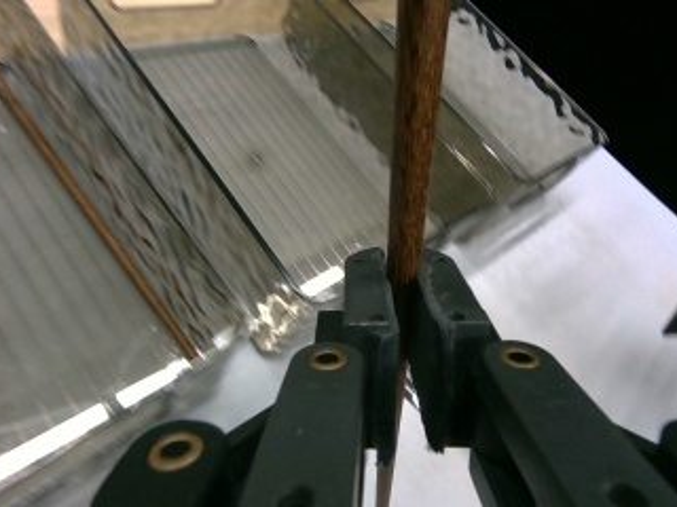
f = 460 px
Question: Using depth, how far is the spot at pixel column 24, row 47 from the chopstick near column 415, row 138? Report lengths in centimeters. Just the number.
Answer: 27.5

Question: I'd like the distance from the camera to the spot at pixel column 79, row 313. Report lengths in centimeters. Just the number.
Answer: 23.1

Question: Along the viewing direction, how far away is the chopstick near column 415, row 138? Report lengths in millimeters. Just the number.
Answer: 74

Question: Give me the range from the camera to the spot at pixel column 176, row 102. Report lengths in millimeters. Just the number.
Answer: 333

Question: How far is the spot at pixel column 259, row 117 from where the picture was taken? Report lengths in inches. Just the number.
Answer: 13.9

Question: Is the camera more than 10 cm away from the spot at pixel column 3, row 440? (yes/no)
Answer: yes

